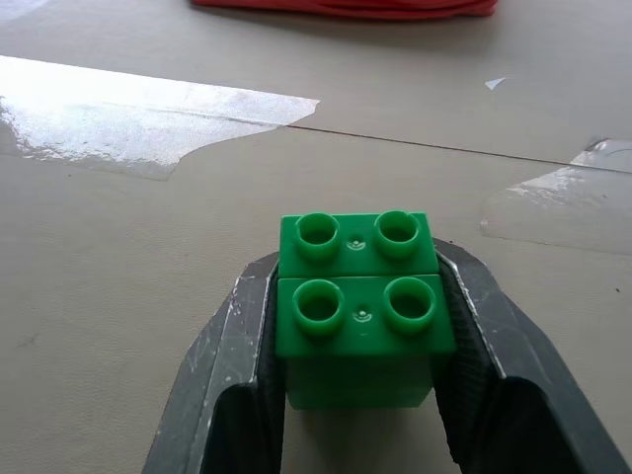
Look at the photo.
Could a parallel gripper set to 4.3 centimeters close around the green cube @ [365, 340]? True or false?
true

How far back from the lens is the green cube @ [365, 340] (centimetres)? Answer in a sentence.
The depth of the green cube @ [365, 340] is 6.8 centimeters.

